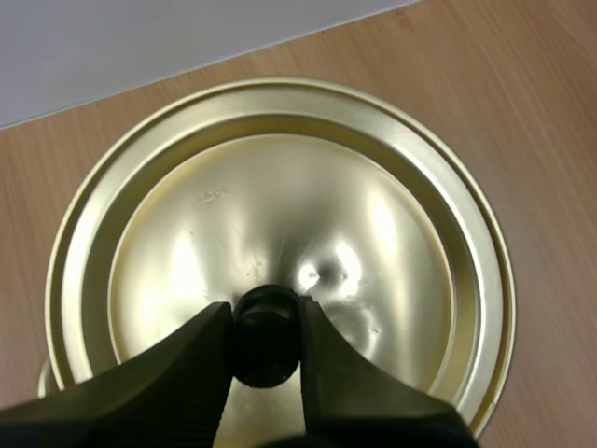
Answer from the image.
From the viewpoint of this photo, pixel (175, 84) is 0.29 m away.
Pixel (575, 423) appears at a camera distance of 0.25 m.
Measured point to point, pixel (175, 84) and pixel (202, 29) are 0.05 m apart.
Pixel (535, 205) appears at a camera distance of 0.29 m.
Going straight from pixel (535, 205) to pixel (29, 237) covers 0.39 m.
